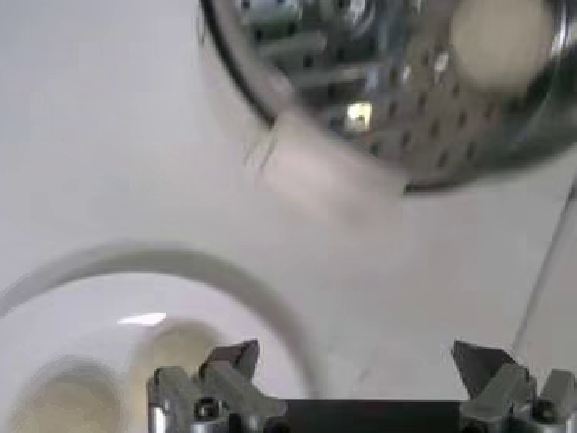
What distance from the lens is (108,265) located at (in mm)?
439

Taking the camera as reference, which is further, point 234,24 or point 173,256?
point 173,256

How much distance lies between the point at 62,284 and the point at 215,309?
0.408 ft

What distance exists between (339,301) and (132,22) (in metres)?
0.31

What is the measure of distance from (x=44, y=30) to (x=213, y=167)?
0.580ft

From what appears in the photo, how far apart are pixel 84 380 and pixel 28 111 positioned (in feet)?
0.74

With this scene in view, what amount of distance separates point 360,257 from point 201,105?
0.657 feet

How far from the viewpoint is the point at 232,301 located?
1.483ft

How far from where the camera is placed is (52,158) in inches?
17.27

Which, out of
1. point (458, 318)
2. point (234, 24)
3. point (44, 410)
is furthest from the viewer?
point (458, 318)

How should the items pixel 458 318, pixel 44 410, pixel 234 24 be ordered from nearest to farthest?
pixel 234 24 < pixel 44 410 < pixel 458 318

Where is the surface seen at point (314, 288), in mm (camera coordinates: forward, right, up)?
(470, 26, -67)

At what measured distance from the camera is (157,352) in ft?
1.44

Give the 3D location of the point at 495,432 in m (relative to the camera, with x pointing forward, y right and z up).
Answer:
(0.142, 0.061, -0.063)

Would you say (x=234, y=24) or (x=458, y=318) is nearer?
(x=234, y=24)

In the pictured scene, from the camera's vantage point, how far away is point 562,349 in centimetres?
51.0

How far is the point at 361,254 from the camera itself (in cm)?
48.1

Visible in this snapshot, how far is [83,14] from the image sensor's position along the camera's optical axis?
0.45m

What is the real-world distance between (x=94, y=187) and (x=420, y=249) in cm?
30.2

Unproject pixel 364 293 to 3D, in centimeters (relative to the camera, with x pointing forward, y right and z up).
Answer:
(47.9, 7.3, -7.3)

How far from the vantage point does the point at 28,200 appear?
433mm

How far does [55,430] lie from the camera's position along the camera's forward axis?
41.9cm
